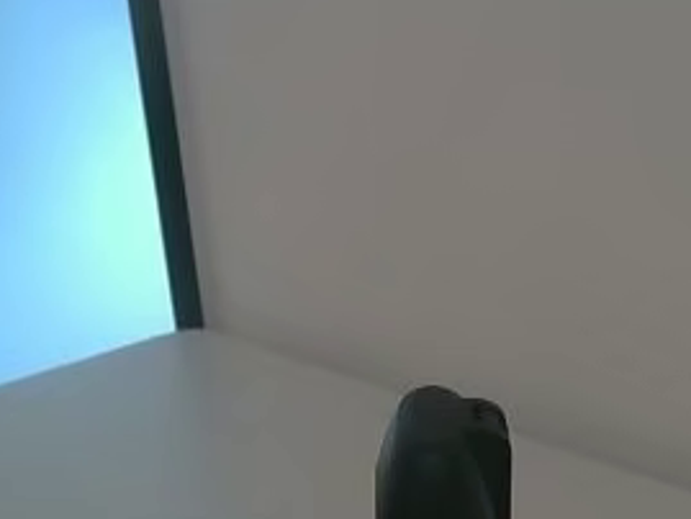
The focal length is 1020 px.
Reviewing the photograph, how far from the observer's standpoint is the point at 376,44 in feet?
2.182

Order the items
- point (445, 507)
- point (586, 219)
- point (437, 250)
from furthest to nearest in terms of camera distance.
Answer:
point (437, 250) → point (586, 219) → point (445, 507)

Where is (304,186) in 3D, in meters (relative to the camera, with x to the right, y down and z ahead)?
(-0.029, -0.052, 0.754)

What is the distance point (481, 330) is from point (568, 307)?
7.6cm

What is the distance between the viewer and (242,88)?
78.6 centimetres

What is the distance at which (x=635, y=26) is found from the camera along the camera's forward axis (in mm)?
520

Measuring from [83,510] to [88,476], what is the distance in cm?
4.3

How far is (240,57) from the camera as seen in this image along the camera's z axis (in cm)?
78.1

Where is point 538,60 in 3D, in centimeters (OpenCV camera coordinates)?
(10.7, -10.9, 57.1)

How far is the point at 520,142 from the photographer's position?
593 millimetres

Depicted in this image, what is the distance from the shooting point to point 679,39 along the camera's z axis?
0.502 meters

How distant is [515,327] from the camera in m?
0.626

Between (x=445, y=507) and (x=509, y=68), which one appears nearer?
(x=445, y=507)

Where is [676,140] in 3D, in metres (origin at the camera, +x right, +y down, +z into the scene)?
(0.168, -0.060, 0.515)

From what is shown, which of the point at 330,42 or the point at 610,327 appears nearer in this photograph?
the point at 610,327

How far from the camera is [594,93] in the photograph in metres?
0.548

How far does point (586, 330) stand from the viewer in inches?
22.99

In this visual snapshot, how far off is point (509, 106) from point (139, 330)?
2.054 feet

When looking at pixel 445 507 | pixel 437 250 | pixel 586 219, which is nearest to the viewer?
pixel 445 507

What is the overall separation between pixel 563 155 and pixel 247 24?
29.3 centimetres

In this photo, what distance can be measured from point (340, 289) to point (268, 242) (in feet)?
0.286

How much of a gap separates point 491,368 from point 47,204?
729 mm
